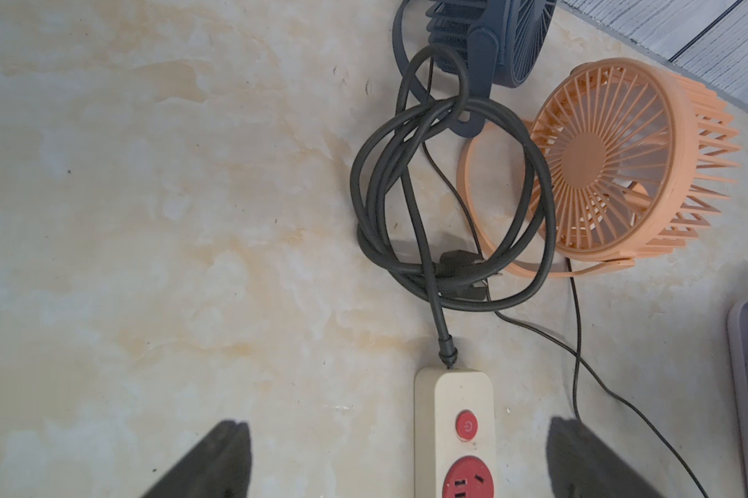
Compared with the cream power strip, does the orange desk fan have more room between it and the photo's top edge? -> no
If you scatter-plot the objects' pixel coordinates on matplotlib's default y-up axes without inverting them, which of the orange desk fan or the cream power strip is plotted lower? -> the orange desk fan
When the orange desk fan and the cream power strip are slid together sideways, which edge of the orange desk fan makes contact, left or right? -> left
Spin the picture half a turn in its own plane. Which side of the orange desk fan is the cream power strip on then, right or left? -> right
